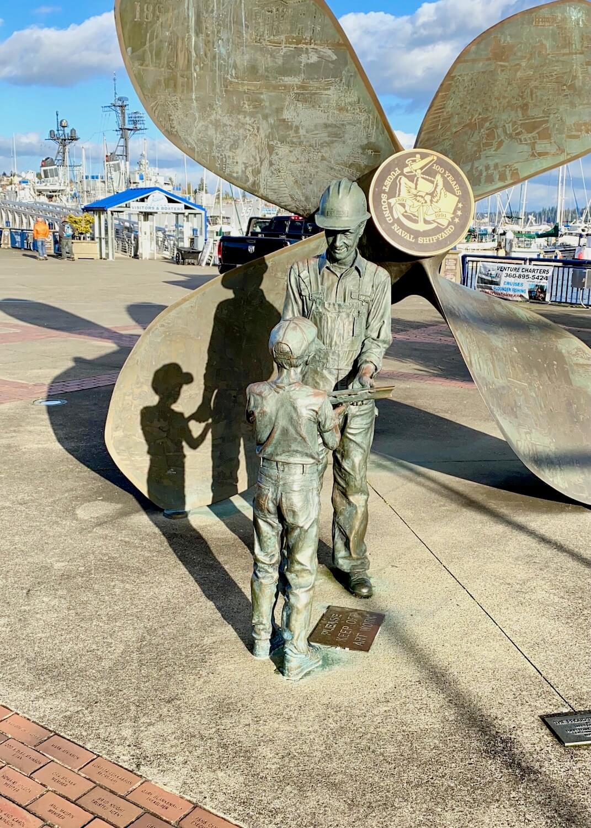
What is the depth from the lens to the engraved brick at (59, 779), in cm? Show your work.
Edge pixels: (41, 768), (85, 794)
True size across the line of sight ≈ 17.0 cm
Apparent size = √((85 - 41)² + (794 - 768)²) = 51 px
Focal length ≈ 800 px
Distance = focal length × true size / apparent size = 800 × 17.0 / 51 = 266.7 cm
